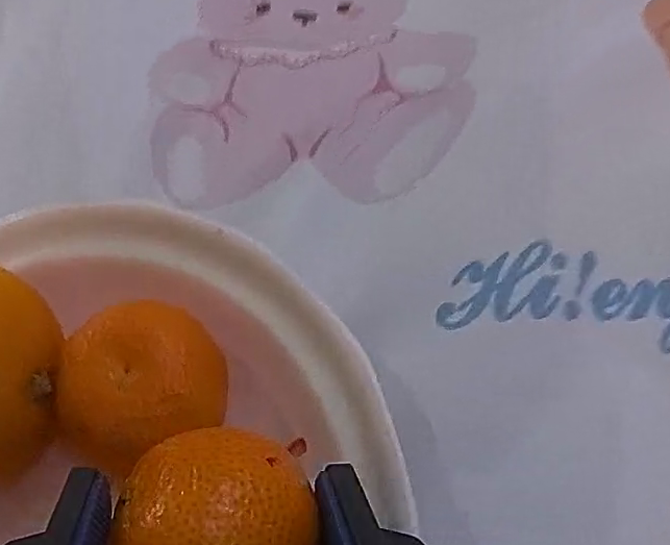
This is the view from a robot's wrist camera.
Between pixel (647, 153) and pixel (188, 200), the one that comes first in depth is pixel (647, 153).
Pixel (338, 382) sits 5.7 in from the camera.
Pixel (484, 90) sits deeper in the scene than pixel (365, 477), by 1.9 in.
The estimated distance from pixel (365, 477) to pixel (183, 329) is 2.2 in.
Seen from the camera, pixel (220, 362) lies at a depth of 6.1 in.
The estimated depth of pixel (183, 329) from the camera is 6.0 in.
The Euclidean distance from pixel (220, 362) to pixel (188, 200) measures 2.4 in.
The direct distance between pixel (647, 153) and pixel (338, 382) works out to 4.1 in.
